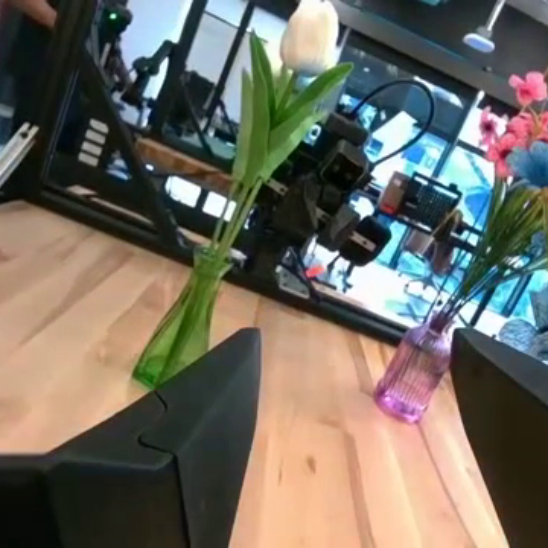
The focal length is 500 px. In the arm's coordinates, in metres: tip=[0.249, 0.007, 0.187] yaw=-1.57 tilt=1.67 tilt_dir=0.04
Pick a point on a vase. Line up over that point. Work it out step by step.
Vase: pixel (177, 344)
Spot straight below the gripper: below the image
Error right in the image ≈ -0.073 m
Error up in the image ≈ 0.303 m
Image right, in the arm's axes = (cos(yaw), sin(yaw)) = (cos(-1.57), sin(-1.57)) = (0.001, -1.000)
Image up, in the arm's axes = (-sin(yaw), cos(yaw)) = (1.000, 0.001)
Move = error right · image right + error up · image up = -0.073 · (0.001, -1.000) + 0.303 · (1.000, 0.001) = (0.303, 0.073) m
Target = tip + move = (0.249, 0.007) + (0.303, 0.073) = (0.552, 0.080) m
Length of the move = √(0.303² + 0.073²) = 0.312 m
Lined up before moving (within 0.02 m)? 0.312 ≥ 0.02, so no
